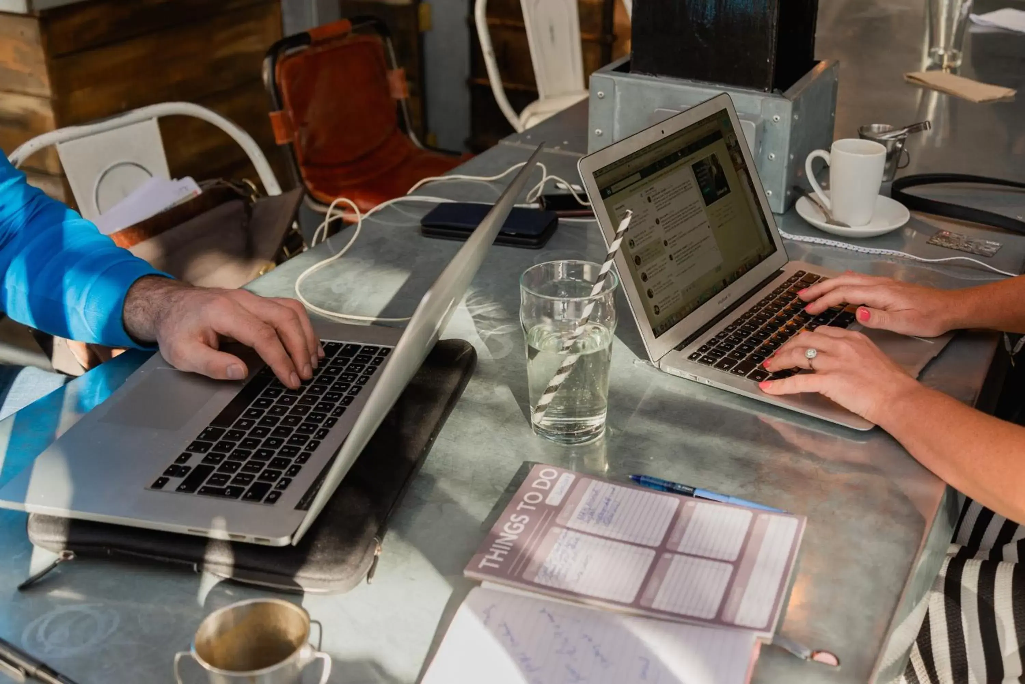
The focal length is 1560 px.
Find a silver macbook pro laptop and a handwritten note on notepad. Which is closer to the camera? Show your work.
Silver macbook pro laptop: pixel (714, 259), depth ≈ 132.8 cm
Handwritten note on notepad: pixel (641, 552), depth ≈ 105.9 cm
Comparison: 105.9 < 132.8
Closer: handwritten note on notepad
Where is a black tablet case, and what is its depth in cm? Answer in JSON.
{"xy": [332, 527], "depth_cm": 106.1}
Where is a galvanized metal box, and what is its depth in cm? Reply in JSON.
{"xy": [755, 112], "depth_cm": 154.0}
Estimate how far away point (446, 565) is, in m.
1.07
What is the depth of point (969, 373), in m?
1.27
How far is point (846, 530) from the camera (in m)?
1.09
